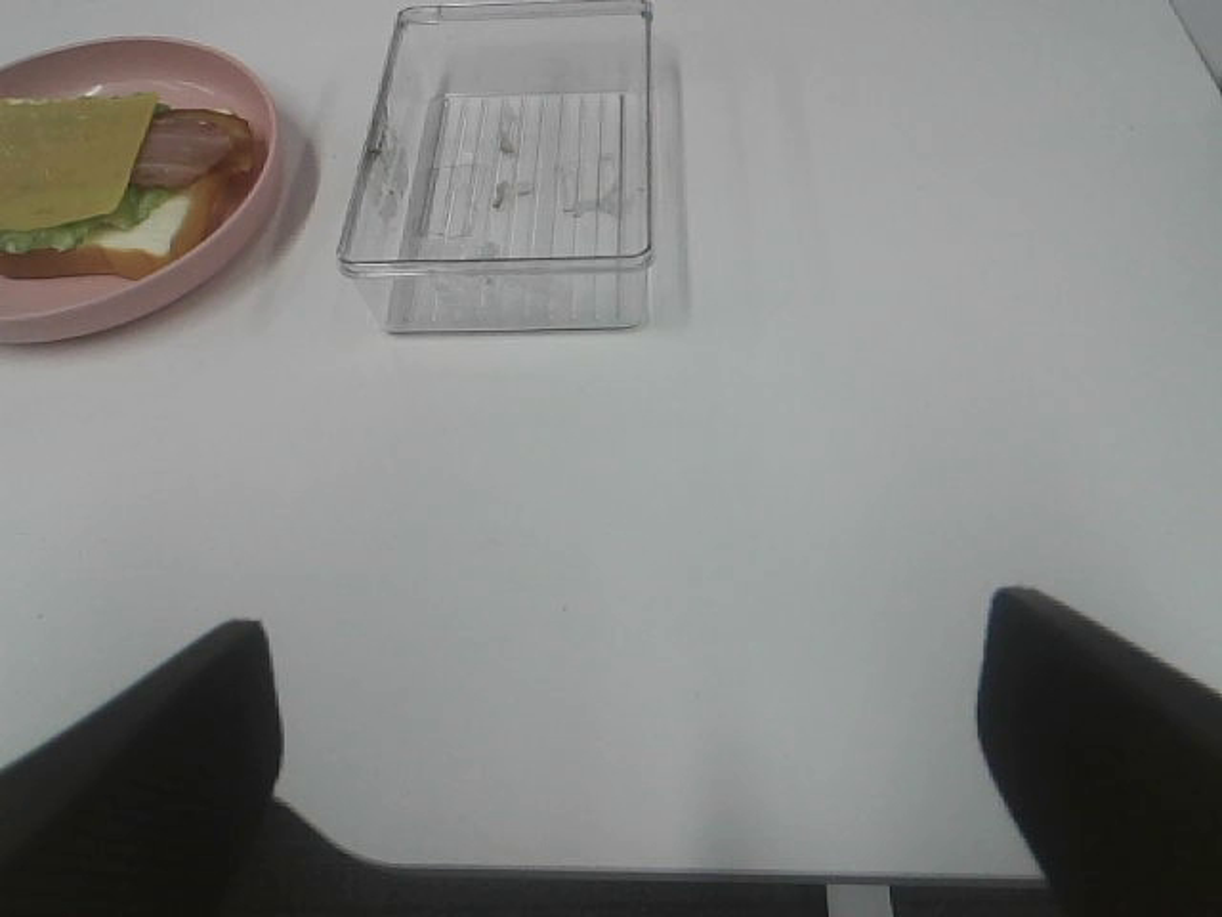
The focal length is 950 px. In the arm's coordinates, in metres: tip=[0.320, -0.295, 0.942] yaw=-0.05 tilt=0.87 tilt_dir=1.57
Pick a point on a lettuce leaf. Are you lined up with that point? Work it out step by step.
Lettuce leaf: pixel (138, 201)
Going straight down, the gripper lands at: (630, 842)
Gap right in the picture: about -0.227 m
Gap up in the picture: about 0.278 m
Picture right, in the arm's axes = (cos(yaw), sin(yaw)) = (cos(-0.05), sin(-0.05)) = (0.999, -0.050)
Picture up, in the arm's axes = (-sin(yaw), cos(yaw)) = (0.050, 0.999)
Move = gap right * picture right + gap up * picture up = -0.227 * (0.999, -0.050) + 0.278 * (0.050, 0.999) = (-0.213, 0.289) m
New position = tip + move = (0.320, -0.295) + (-0.213, 0.289) = (0.107, -0.006) m
Distance to move = sqrt((-0.213)^2 + 0.289^2) = 0.359 m
Lined up (within 0.02 m)? 0.359 >= 0.02, so no
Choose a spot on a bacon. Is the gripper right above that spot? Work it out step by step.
Bacon: pixel (188, 142)
Going straight down, the gripper lands at: (630, 842)
Gap right in the picture: about -0.210 m
Gap up in the picture: about 0.313 m
Picture right, in the arm's axes = (cos(yaw), sin(yaw)) = (cos(-0.05), sin(-0.05)) = (0.999, -0.050)
Picture up, in the arm's axes = (-sin(yaw), cos(yaw)) = (0.050, 0.999)
Move = gap right * picture right + gap up * picture up = -0.210 * (0.999, -0.050) + 0.313 * (0.050, 0.999) = (-0.194, 0.323) m
New position = tip + move = (0.320, -0.295) + (-0.194, 0.323) = (0.126, 0.028) m
Distance to move = sqrt((-0.194)^2 + 0.323^2) = 0.377 m
Lined up (within 0.02 m)? 0.377 >= 0.02, so no
